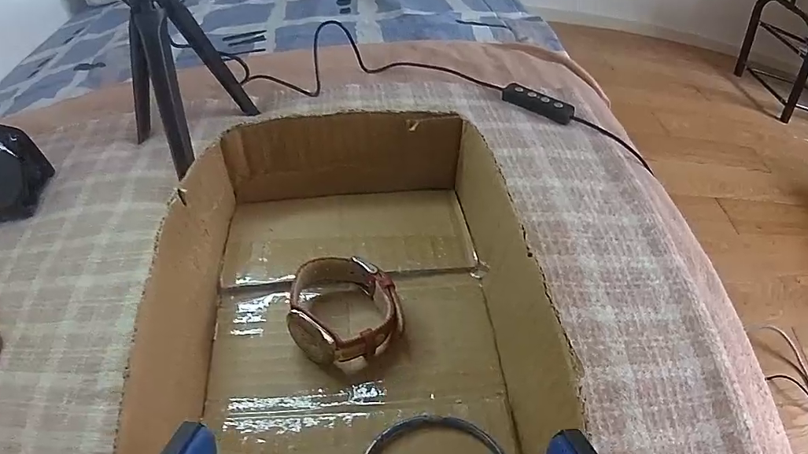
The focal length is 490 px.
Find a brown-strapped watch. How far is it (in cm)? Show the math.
Position in the image: (317, 340)
Opposite edges: (287, 316), (399, 300)
Apparent span = sqrt((399 - 287)^2 + (316 - 300)^2) = 113 px
True span: about 5.7 cm
Depth = focal length * true span / apparent span = 490 * 5.7 / 113 = 24.7 cm
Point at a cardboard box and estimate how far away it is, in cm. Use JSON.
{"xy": [409, 194], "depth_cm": 32.6}
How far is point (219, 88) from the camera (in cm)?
46.4
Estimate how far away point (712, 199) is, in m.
0.835
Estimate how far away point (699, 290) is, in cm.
27.0
